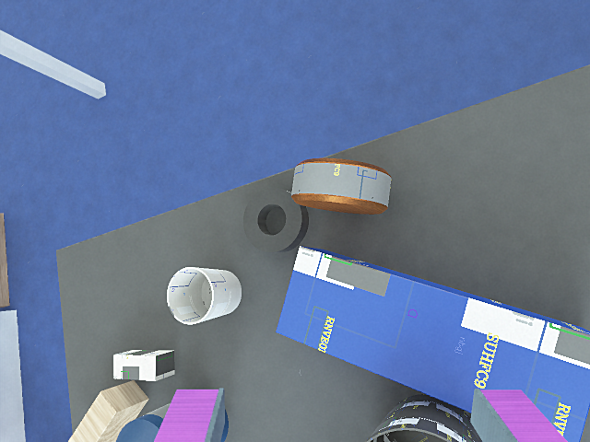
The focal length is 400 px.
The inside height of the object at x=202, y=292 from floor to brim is 2.0 in.
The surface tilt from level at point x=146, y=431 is 54°.
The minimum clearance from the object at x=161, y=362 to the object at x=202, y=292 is 2.6 in.
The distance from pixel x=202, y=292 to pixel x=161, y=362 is 3.4 in.
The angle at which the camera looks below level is 66°.
